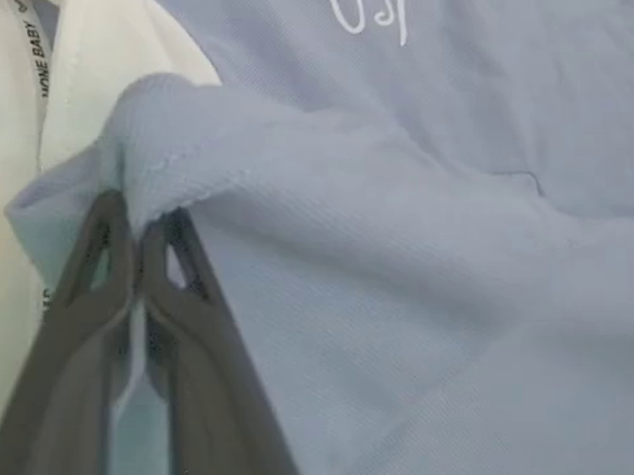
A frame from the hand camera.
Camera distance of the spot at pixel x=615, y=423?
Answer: 26.6 centimetres
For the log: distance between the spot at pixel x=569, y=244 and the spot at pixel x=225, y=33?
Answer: 13.8 centimetres
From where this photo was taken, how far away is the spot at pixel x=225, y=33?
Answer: 21.5 centimetres
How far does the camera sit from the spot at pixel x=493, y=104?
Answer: 26.3 centimetres
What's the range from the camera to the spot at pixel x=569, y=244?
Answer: 25.3 centimetres
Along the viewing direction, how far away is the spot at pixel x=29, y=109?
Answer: 17.1 centimetres
